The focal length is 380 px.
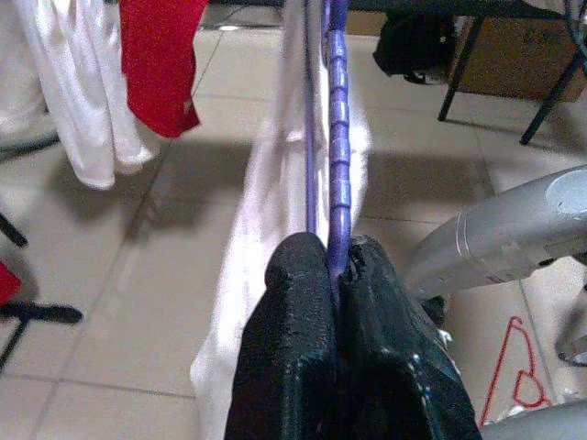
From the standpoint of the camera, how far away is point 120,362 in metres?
0.85

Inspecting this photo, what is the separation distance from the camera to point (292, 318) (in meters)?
0.06

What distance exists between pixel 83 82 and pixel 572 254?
62.9 cm

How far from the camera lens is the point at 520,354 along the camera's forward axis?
2.834 feet

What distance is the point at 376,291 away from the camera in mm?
68

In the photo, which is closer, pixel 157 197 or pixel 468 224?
pixel 468 224

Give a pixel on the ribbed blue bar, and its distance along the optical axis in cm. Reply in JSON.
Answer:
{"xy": [338, 137], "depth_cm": 9.5}

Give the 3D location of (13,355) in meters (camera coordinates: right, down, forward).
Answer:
(-0.655, 0.313, 0.854)

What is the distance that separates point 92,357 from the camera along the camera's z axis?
855mm

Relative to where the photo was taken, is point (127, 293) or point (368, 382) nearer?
point (368, 382)

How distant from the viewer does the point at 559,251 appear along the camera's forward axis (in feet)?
1.22

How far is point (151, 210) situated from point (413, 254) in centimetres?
82.5

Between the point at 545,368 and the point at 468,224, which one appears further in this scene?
the point at 545,368

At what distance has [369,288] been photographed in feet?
0.23

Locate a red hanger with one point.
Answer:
[514,368]

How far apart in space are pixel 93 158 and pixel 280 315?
0.63 m

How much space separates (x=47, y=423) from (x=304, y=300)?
3.227ft

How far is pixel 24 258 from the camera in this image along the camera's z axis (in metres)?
0.99

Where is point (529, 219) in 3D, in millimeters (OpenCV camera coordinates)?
(242, -1, 380)
